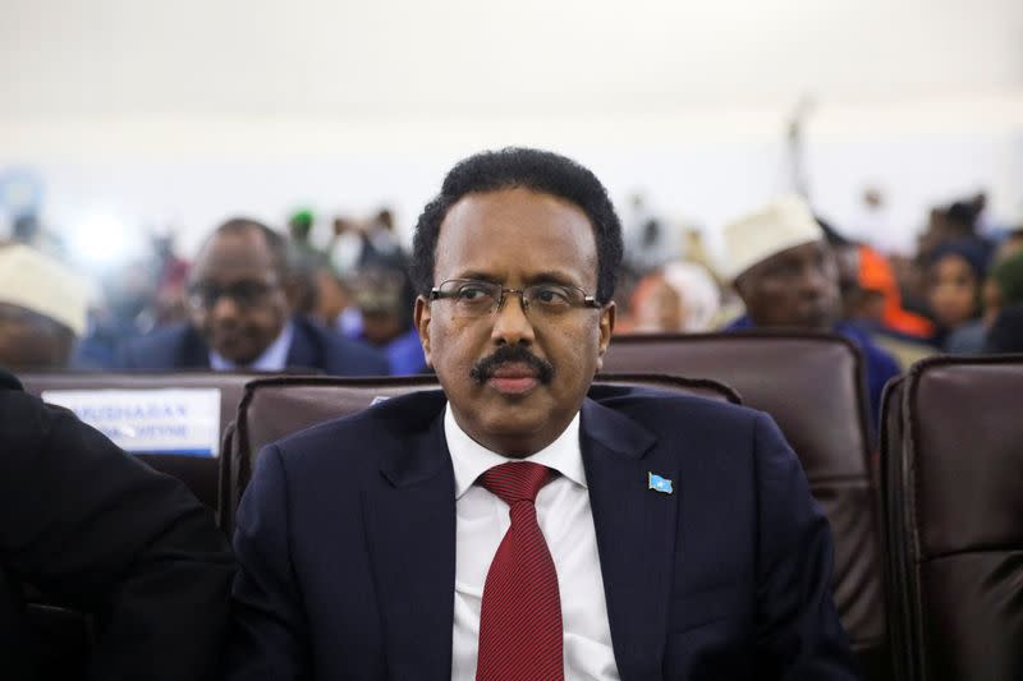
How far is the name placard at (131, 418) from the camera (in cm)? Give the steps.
Edges: (40, 395), (221, 395)
Physical span ≈ 30.3 cm
Apparent span = 221 − 40 = 181 px
Focal length ≈ 1070 px
Depth = focal length × physical span ÷ apparent span = 1070 × 30.3 ÷ 181 = 179.1 cm
